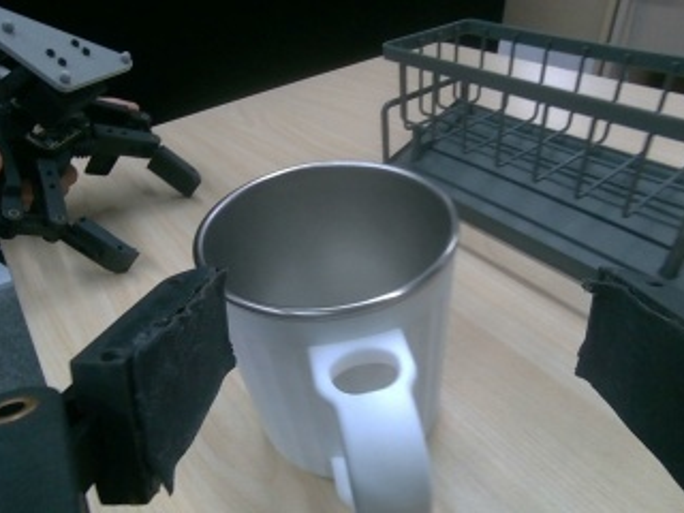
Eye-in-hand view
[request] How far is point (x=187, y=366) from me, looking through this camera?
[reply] 0.078m
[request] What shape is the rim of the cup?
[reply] Round, like a circle
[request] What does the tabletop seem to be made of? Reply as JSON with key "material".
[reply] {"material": "wood"}
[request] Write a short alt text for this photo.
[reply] A white mug with a metal interior sits on a table between dark gripper jaws, near a wire rack.
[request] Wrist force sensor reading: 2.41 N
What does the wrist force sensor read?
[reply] The wrist force sensor reads 2.41 N.
